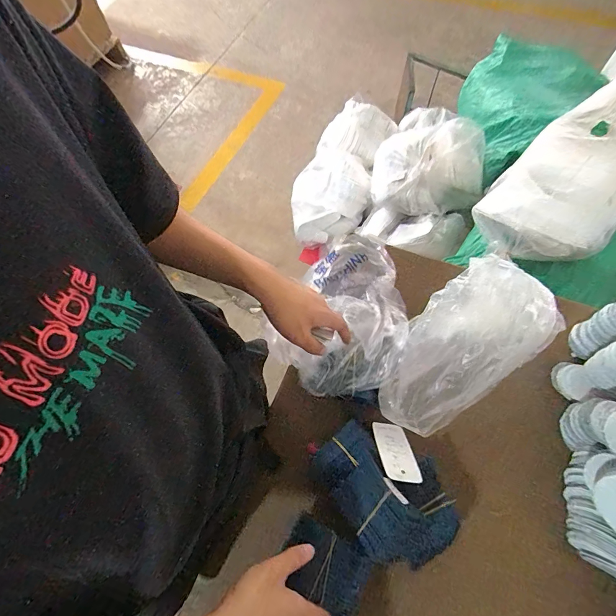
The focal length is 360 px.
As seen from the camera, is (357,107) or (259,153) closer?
(357,107)

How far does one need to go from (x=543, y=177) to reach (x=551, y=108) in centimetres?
59.8

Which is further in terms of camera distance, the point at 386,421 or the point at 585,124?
the point at 585,124

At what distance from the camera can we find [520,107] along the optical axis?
1.384m

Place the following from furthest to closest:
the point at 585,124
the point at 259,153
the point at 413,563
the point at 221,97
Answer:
1. the point at 221,97
2. the point at 259,153
3. the point at 585,124
4. the point at 413,563

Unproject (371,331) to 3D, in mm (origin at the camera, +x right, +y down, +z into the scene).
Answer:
(103, 38, 587)

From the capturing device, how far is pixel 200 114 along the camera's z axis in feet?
6.933

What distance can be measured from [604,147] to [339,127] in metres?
1.027

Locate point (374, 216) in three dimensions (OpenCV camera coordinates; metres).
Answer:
(0.264, -0.362, 1.428)

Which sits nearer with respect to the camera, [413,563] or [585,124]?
[413,563]

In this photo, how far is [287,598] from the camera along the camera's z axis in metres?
0.359

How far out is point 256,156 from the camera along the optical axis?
6.440ft

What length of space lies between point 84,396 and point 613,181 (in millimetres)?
1168

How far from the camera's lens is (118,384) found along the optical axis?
233mm

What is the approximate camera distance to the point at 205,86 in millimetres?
2264

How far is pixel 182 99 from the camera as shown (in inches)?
86.97

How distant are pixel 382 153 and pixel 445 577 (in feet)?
4.145

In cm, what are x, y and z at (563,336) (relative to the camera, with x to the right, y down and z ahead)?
(46.0, 5.2, 64.9)

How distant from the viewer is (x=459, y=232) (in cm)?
128.2

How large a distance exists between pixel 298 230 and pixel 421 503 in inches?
50.09

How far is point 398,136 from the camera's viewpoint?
1312mm

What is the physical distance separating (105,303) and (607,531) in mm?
616

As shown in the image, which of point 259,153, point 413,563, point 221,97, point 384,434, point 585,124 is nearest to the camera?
point 413,563
